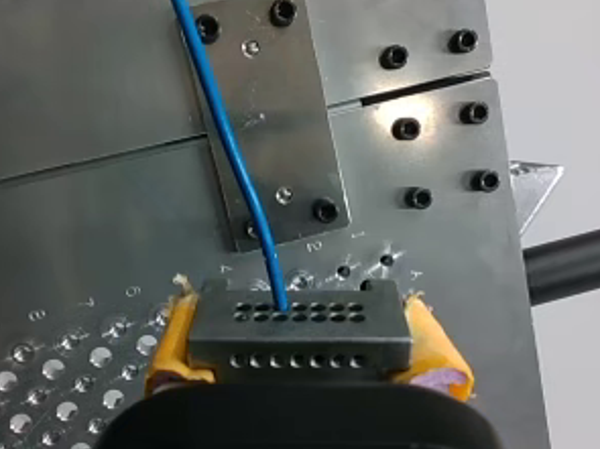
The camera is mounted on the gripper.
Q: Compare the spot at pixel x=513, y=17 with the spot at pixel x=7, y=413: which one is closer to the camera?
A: spot at pixel x=7, y=413
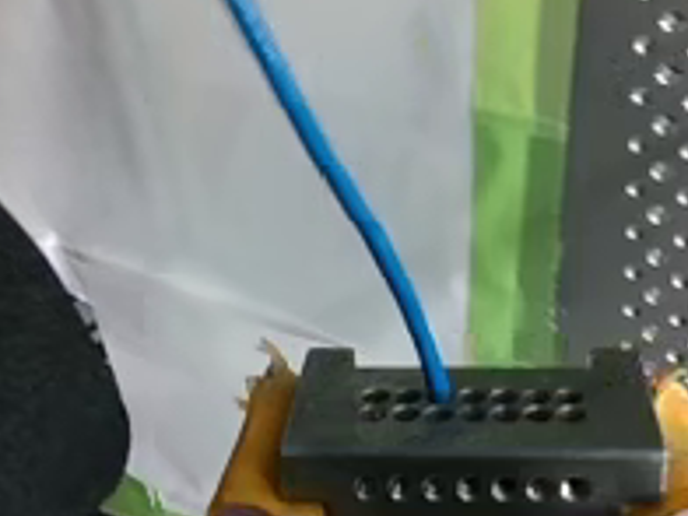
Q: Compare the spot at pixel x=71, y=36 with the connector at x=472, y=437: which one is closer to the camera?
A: connector at x=472, y=437
